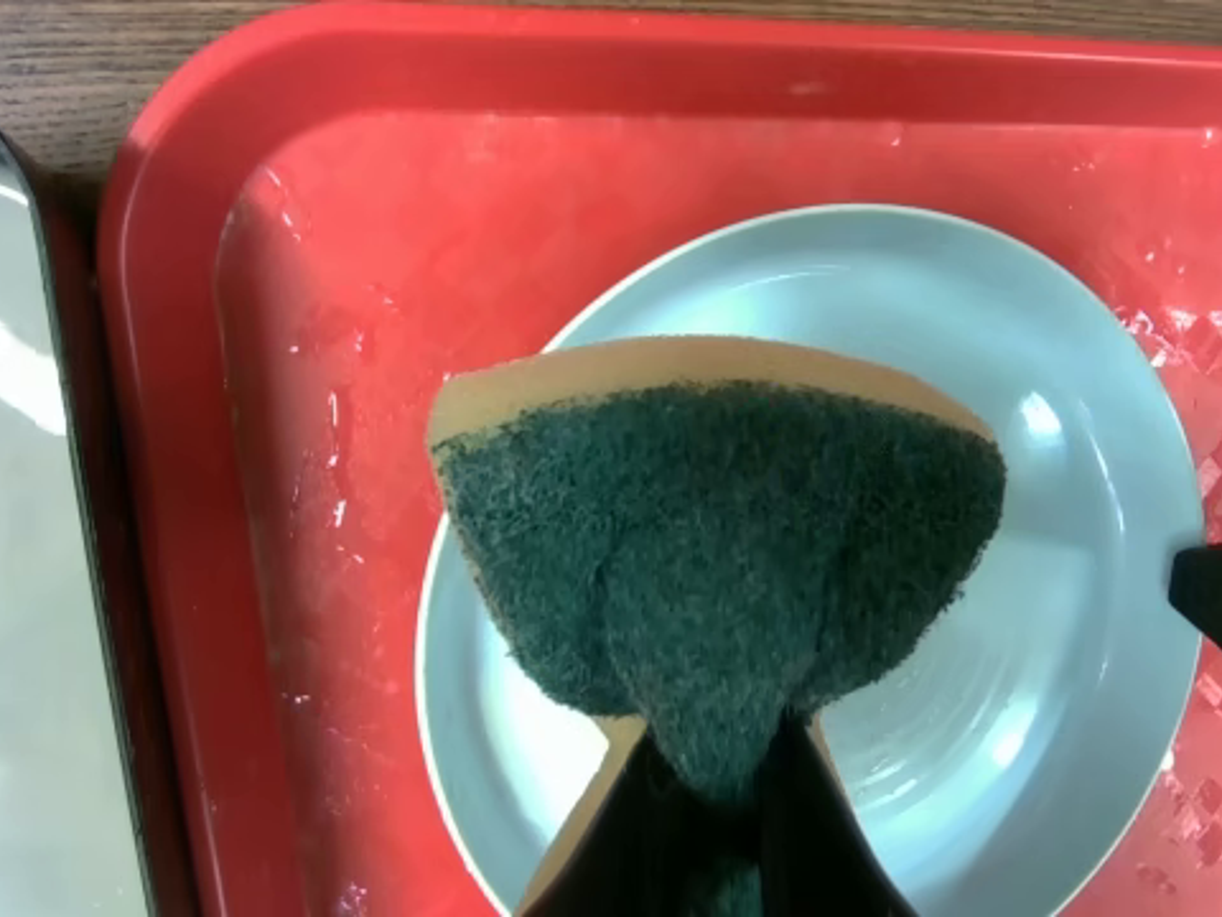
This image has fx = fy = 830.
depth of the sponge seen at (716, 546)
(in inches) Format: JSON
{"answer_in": 3.1}
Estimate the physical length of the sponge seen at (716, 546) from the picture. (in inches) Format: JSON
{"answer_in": 2.1}
